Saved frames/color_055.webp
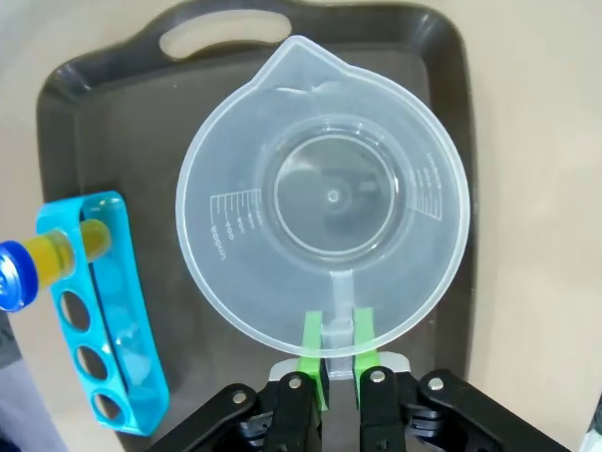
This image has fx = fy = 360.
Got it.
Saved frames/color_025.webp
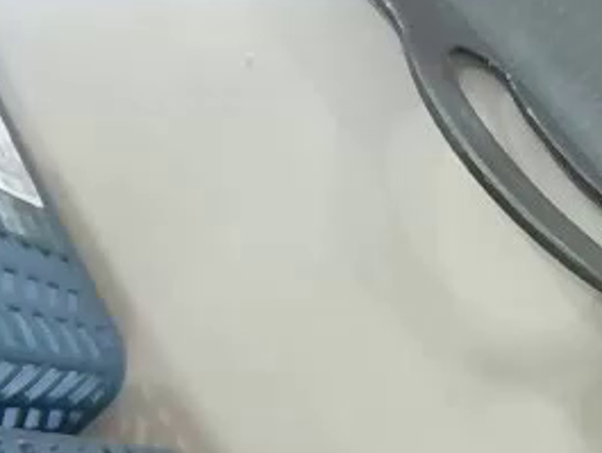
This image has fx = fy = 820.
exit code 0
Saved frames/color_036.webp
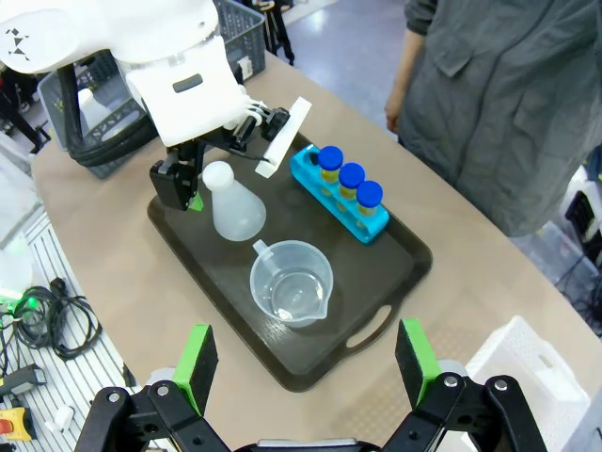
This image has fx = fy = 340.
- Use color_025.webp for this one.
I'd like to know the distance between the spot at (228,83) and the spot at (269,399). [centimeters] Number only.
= 11.4
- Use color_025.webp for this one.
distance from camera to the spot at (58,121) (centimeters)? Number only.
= 32.6
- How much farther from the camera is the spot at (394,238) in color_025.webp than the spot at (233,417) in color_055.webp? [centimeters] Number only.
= 16.9
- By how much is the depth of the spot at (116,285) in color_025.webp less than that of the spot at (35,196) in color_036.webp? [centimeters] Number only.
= 127.2
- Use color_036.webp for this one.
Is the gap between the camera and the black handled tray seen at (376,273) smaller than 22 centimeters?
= nope
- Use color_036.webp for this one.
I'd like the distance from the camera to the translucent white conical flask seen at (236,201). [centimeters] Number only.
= 45.2
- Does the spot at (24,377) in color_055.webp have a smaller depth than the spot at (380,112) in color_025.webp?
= nope
